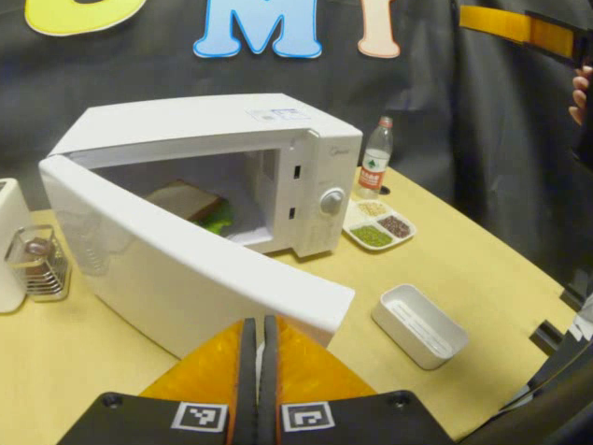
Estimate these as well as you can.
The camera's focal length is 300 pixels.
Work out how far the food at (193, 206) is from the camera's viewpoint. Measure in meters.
0.536 meters.
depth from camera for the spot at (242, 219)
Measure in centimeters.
56.7 centimeters.
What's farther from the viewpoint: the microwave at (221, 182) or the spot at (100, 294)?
The microwave at (221, 182).
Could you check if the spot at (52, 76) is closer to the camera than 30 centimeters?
Nope.
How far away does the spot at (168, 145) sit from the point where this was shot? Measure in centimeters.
33.4 centimeters.
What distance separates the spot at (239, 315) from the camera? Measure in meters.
0.168 meters.
